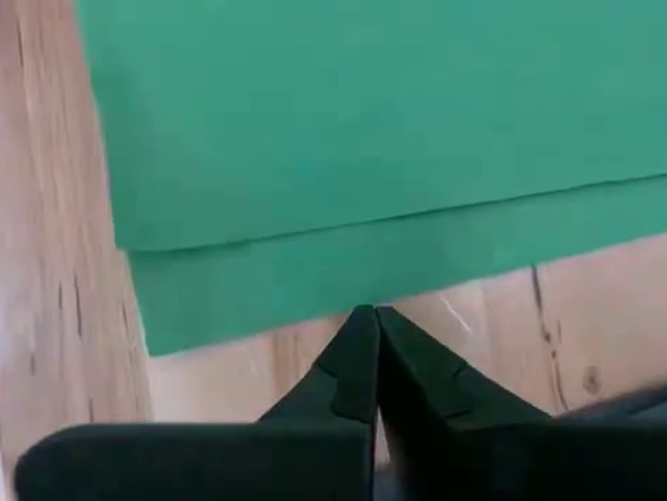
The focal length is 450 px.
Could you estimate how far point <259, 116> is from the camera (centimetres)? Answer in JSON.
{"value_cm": 11.2}

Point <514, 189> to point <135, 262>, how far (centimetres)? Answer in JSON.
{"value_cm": 9.5}

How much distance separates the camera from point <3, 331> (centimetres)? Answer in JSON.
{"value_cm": 12.0}

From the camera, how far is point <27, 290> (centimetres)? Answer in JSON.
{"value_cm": 11.9}

